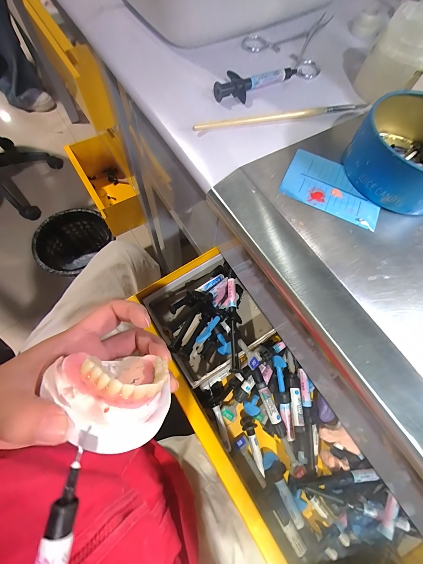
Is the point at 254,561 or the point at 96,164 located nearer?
the point at 254,561

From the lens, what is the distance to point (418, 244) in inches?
7.36

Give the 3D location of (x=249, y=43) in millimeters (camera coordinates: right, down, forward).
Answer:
(45, -281, 285)

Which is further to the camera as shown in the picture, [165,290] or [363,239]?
[165,290]

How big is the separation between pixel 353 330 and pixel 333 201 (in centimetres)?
10.6

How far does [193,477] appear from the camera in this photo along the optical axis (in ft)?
1.118

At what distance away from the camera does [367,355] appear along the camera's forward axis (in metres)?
0.157

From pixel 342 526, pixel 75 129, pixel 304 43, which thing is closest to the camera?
pixel 342 526

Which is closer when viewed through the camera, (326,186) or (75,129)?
(326,186)

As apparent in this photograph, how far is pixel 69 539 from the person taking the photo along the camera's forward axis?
3.41 inches

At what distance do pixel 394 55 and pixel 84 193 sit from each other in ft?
4.575

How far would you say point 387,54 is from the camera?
230 millimetres

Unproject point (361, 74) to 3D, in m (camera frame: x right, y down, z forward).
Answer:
(0.161, -0.222, 0.259)

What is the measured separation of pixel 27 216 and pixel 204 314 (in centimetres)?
121.0

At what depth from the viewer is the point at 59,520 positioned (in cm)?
8.8

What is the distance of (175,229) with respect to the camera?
617 millimetres

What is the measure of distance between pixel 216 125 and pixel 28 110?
1.710 metres

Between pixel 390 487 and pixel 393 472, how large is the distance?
0.049 ft

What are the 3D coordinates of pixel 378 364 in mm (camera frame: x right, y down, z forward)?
(108, 54, 155)

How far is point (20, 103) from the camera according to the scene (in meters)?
1.305

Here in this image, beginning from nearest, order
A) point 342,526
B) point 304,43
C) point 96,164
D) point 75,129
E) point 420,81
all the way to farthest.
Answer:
point 420,81 < point 342,526 < point 304,43 < point 96,164 < point 75,129

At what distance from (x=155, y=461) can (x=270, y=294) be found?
25.9 centimetres

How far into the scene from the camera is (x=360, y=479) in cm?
25.7
